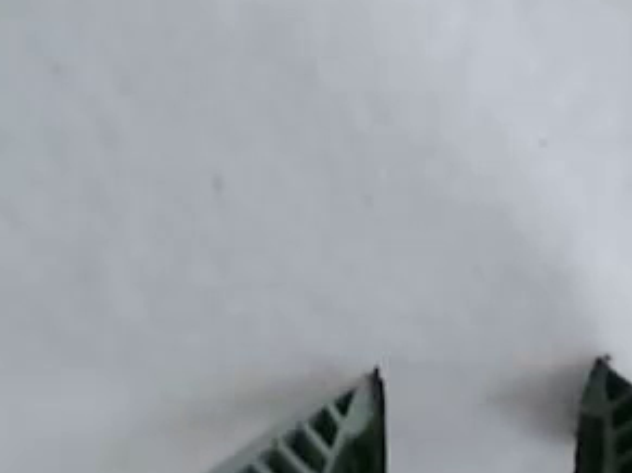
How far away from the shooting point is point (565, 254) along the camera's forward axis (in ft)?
0.402

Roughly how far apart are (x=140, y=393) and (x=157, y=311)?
11 mm

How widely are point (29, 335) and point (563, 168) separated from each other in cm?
7.2

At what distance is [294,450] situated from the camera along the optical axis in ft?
0.367

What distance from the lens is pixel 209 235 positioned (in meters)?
0.128

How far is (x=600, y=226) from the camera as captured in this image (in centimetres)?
12.1

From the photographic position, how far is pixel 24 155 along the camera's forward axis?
0.426 feet

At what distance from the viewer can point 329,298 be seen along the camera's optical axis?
0.127 metres

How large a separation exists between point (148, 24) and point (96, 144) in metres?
0.016

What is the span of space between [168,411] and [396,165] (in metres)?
0.044

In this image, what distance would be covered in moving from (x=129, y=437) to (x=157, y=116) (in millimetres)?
43

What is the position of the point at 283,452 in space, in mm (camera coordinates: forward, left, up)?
(107, 3, -23)

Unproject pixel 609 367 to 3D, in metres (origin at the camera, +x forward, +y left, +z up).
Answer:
(0.119, -0.036, -0.016)

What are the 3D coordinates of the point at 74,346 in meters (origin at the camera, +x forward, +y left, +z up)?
(0.133, 0.031, -0.014)

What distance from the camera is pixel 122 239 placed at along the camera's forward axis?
0.130 m

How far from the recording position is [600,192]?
121 millimetres

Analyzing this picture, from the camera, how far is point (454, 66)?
0.121m
